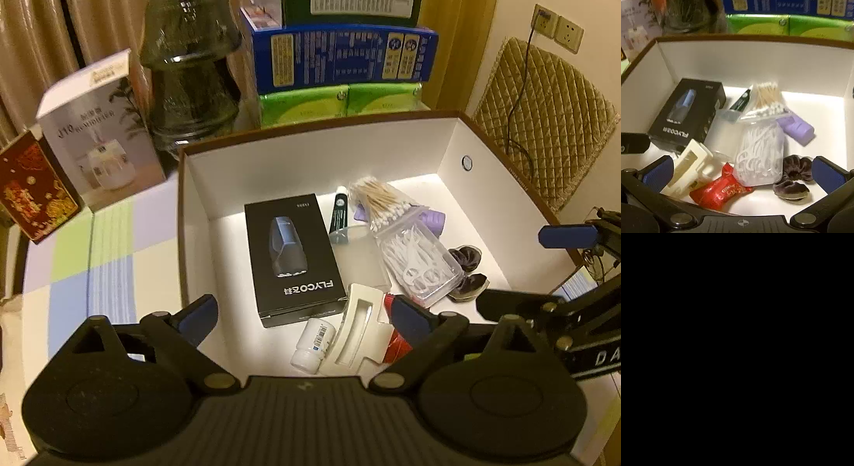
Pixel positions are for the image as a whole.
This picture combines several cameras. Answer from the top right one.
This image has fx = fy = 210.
- Depth check: is the green tube seen at (741, 101) in front of the red packet seen at (721, 191) from the camera's point of view? True or false?
- False.
- Tell me if the rack seen at (690, 170) is beyond 40 centimetres from the camera. True or false?
- False.
- How far from the camera would you say the spot at (631, 121) is in centimetres?
- 31.5 centimetres.
- Could you check if the dark scrunchie seen at (792, 178) is closer to the camera than 61 centimetres? True or false?
- True.
- Kindly provide the distance between the spot at (840, 99) and the red packet seen at (721, 191). Give it in centimetres.
- 25.4 centimetres.
- Say the depth of the swabs seen at (767, 97). Give it in centimetres.
- 32.3 centimetres.
